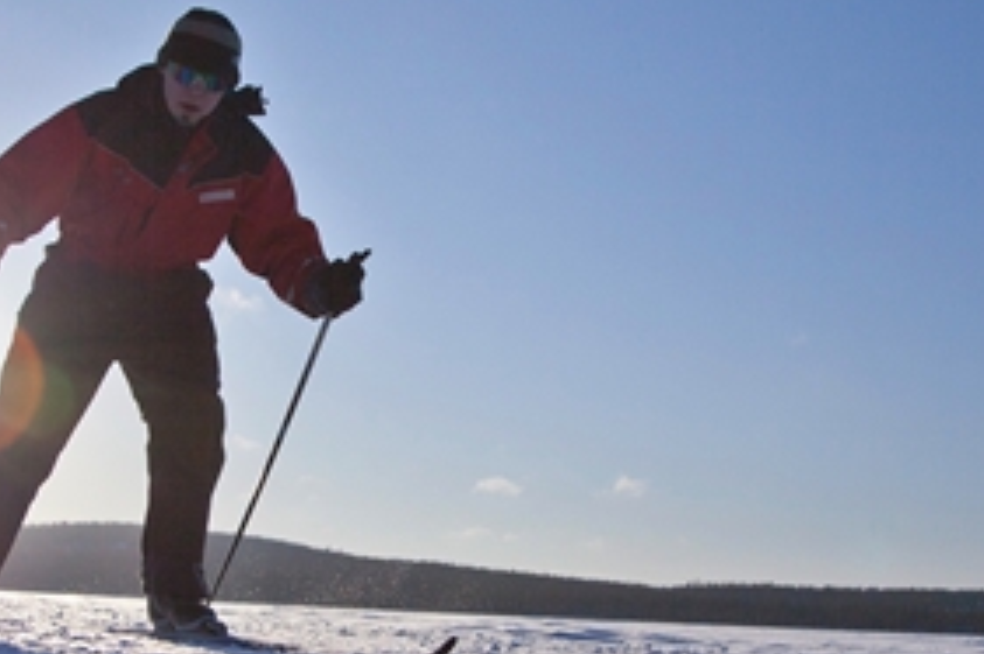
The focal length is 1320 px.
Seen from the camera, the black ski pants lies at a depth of 3.5 meters.
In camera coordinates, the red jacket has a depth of 3.5 meters.
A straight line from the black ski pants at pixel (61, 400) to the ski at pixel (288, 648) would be 0.9 meters long.
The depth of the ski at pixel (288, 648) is 3.1 meters.
